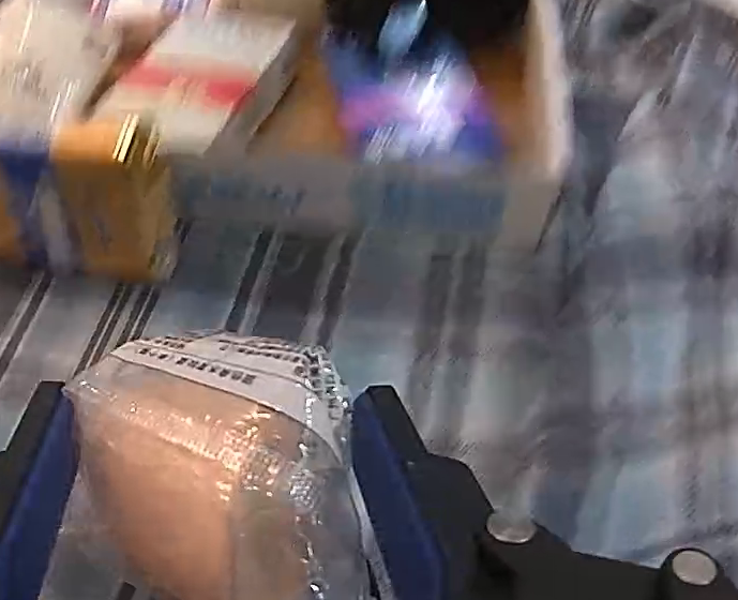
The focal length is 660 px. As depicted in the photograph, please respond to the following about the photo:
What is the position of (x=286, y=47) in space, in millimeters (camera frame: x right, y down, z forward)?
(-30, -99, 246)

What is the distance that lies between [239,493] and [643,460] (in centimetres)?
11.6

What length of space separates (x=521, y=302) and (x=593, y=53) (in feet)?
0.449

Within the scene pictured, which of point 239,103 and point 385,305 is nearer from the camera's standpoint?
point 385,305

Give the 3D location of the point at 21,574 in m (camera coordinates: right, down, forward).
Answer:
(-0.044, 0.038, 0.074)

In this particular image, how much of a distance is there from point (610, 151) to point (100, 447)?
0.204 m

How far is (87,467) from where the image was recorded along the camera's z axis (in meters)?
0.111

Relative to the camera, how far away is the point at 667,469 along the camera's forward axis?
16.4 cm

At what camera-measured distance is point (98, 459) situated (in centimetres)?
11.0

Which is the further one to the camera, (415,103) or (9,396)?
(415,103)

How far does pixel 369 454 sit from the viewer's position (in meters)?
0.110

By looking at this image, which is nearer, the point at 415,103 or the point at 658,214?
the point at 658,214

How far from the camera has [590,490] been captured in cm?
15.8

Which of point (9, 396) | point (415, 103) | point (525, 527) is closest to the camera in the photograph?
point (525, 527)

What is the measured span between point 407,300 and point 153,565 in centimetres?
12.0

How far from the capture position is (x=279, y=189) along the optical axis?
204 mm

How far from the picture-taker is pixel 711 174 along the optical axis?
201 millimetres

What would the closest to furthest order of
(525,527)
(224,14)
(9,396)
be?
1. (525,527)
2. (9,396)
3. (224,14)

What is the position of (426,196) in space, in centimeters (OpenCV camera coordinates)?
(1.8, -3.1, 19.7)

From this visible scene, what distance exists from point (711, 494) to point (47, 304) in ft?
0.715

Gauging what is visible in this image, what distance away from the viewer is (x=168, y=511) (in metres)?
0.105

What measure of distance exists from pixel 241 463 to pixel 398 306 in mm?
108

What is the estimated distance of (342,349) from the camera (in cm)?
19.7
